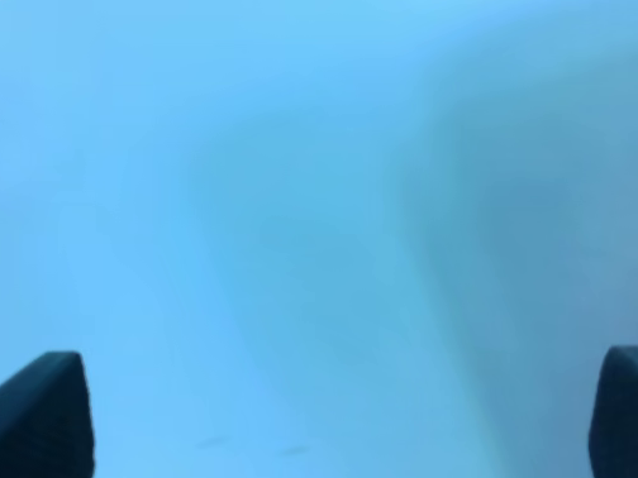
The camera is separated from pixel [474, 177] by 32 centimeters.
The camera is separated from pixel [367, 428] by 32 centimeters.
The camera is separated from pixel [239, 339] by 32 centimeters.
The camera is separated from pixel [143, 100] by 33 centimeters.
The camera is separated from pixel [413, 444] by 32 centimeters.
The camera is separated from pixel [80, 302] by 33 centimeters.
